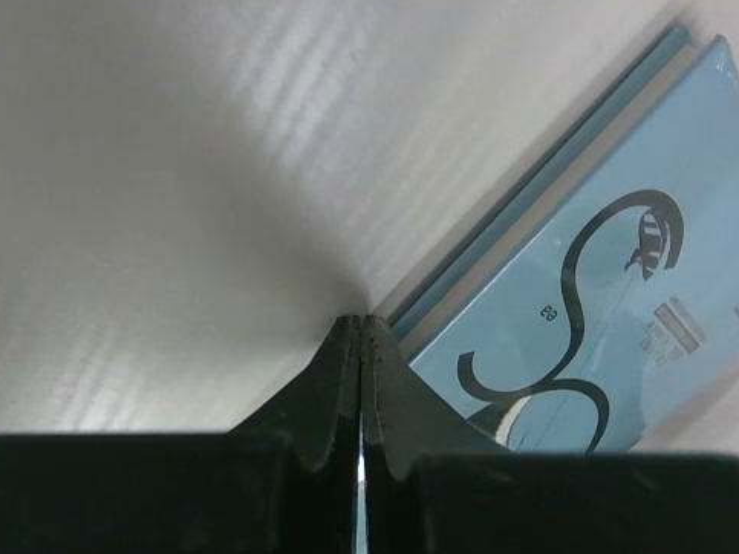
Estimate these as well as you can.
**Question:** how far behind point (5, 403), depth-wise, is point (572, 320)? Round it.
**Answer:** 6 cm

**Question:** Which sits in front relative to the camera, point (713, 533) or point (20, 306)?
**Answer:** point (713, 533)

**Question:** Say whether point (260, 283) sits closer to the lens than point (666, 429) does.
**Answer:** yes

